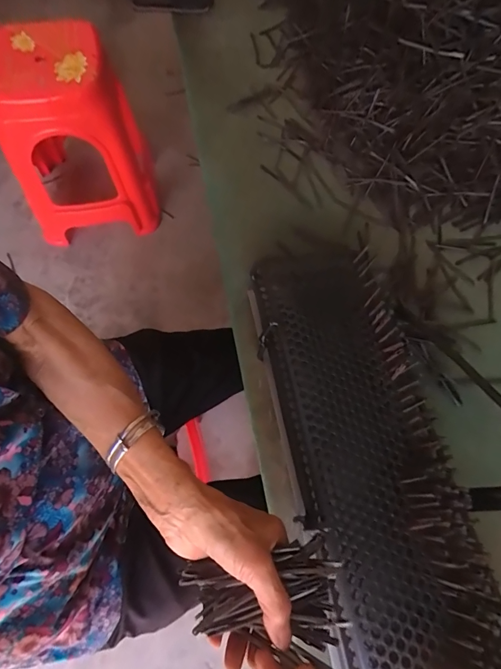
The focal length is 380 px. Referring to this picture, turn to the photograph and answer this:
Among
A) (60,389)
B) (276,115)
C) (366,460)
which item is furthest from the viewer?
(276,115)

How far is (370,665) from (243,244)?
49.6 cm

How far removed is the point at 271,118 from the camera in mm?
708

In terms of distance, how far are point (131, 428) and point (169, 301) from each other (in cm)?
94.3

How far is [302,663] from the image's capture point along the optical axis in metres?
0.27

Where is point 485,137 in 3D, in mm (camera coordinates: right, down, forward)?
(359, -300, 586)

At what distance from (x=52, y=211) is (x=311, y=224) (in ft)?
3.11

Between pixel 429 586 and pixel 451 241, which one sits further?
pixel 451 241

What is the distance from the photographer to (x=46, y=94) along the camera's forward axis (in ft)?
2.98

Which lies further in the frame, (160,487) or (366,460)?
(366,460)

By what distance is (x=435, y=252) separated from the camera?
596 mm

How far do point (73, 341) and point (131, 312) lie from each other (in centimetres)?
92.9

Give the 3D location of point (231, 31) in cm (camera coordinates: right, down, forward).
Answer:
(-4.3, -66.9, 83.4)

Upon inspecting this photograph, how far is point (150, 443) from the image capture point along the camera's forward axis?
309 millimetres

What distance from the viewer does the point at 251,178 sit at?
655 mm

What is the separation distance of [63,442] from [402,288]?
0.50 metres

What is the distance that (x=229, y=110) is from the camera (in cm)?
68.9

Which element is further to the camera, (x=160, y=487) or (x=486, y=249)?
(x=486, y=249)

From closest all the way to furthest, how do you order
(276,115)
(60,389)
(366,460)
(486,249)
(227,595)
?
(227,595) → (60,389) → (366,460) → (486,249) → (276,115)

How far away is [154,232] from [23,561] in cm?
116.7

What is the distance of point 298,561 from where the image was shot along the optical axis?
11.51 inches

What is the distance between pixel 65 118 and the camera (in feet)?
3.11

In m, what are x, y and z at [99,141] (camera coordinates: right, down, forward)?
(-0.409, -0.523, 1.010)
